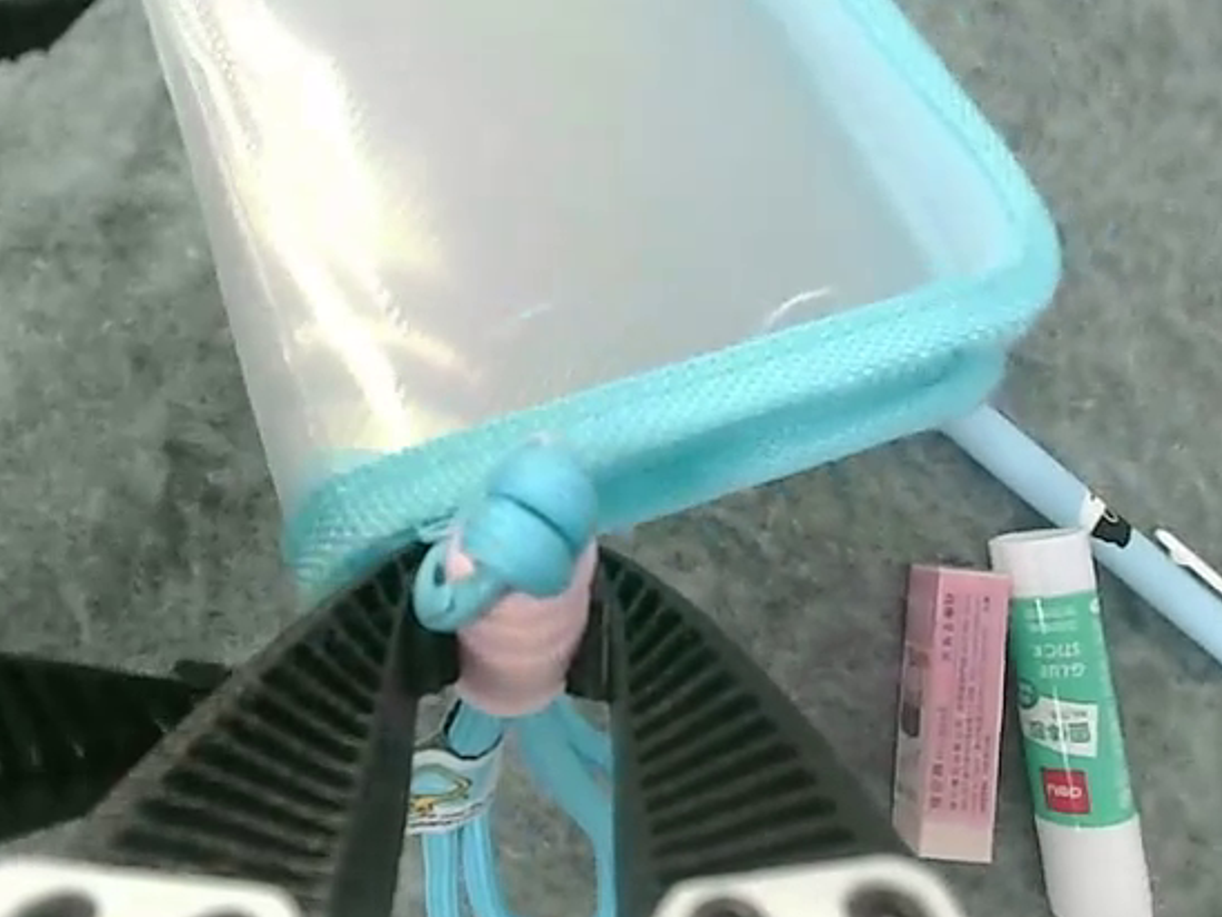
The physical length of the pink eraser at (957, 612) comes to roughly 58 mm.
